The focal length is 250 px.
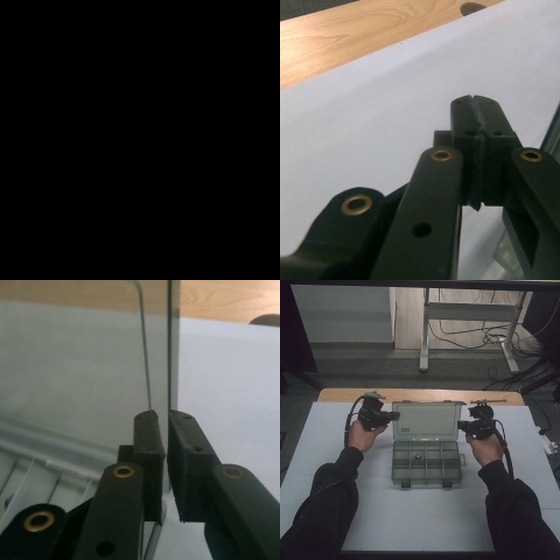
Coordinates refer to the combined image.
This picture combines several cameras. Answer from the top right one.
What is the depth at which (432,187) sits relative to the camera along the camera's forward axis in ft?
0.220

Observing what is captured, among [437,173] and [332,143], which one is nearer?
[437,173]

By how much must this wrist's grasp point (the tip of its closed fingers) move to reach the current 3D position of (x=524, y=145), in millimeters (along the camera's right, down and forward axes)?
(67, 9, 96)

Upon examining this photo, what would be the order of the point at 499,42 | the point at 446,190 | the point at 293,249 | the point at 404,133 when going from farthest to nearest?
the point at 499,42, the point at 404,133, the point at 293,249, the point at 446,190

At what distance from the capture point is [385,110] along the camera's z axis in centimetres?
20.4

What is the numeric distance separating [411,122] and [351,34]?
137 mm

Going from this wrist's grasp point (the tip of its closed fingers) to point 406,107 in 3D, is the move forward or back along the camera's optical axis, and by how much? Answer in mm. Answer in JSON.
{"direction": "forward", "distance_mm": 102}

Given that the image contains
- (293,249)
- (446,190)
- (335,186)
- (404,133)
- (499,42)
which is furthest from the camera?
(499,42)

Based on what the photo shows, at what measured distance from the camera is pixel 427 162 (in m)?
0.078

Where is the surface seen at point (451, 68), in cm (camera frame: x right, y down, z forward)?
(3.0, -6.8, 23.9)

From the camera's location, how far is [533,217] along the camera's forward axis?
62 mm

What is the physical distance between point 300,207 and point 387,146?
0.065 metres

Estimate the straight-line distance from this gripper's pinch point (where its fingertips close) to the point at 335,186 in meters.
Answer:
0.102

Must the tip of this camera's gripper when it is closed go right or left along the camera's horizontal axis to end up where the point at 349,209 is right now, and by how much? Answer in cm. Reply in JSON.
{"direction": "left", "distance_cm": 3.7}

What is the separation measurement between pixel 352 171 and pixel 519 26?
0.849ft

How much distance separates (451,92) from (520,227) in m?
0.164

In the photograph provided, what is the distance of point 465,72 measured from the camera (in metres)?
0.238

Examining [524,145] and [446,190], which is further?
[524,145]

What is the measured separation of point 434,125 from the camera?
20.2 cm

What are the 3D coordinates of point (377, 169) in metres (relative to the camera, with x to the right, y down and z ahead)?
(-0.028, 0.020, 0.178)

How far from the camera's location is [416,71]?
0.231 metres

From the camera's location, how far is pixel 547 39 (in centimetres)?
29.0

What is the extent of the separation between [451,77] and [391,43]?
8.6 cm

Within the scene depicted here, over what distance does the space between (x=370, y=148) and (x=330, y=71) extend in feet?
0.262

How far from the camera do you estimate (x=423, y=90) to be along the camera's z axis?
220 millimetres

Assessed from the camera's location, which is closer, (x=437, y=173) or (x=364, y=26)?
(x=437, y=173)

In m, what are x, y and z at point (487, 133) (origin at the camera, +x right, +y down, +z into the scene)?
(0.023, -0.002, 0.086)
